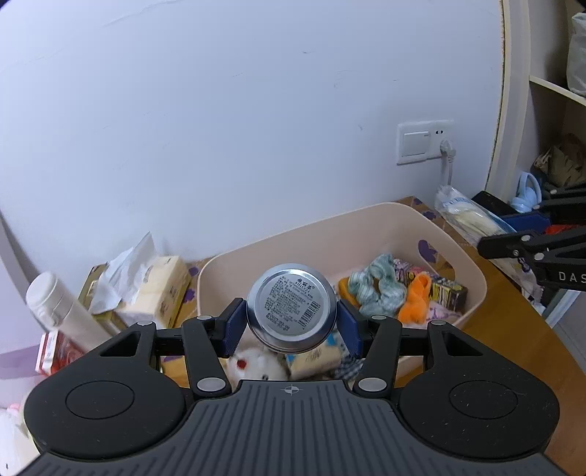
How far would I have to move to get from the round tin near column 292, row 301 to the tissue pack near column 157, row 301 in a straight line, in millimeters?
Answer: 305 mm
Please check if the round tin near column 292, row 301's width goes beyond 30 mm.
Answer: yes
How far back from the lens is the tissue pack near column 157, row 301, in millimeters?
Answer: 350 mm
